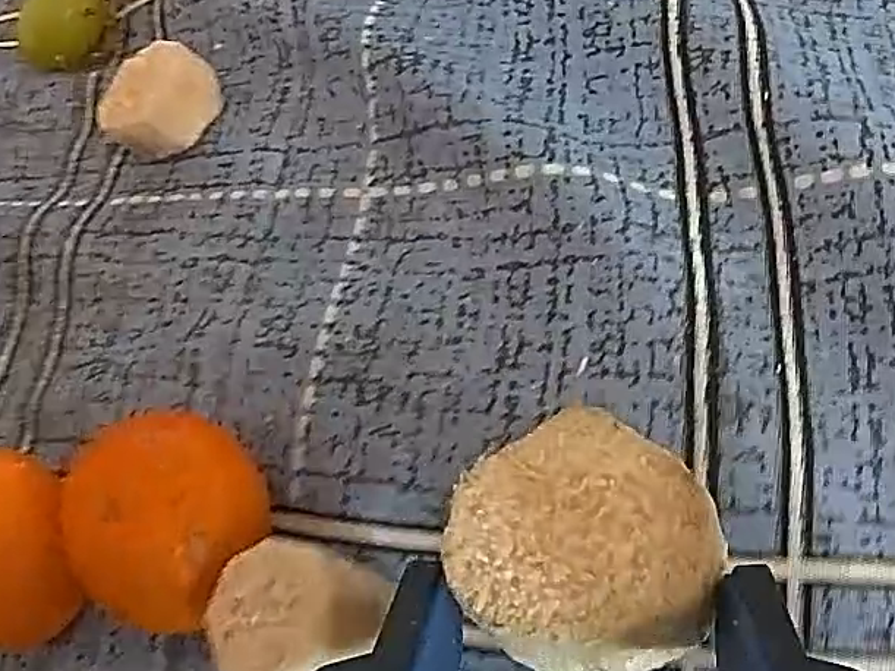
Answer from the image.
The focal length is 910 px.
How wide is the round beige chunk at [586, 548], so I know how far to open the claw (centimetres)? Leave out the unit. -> 3.6
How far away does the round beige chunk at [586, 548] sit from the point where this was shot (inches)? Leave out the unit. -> 4.3
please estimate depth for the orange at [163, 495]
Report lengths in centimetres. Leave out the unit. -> 12.6
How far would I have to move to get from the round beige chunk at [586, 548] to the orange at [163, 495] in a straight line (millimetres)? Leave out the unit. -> 67
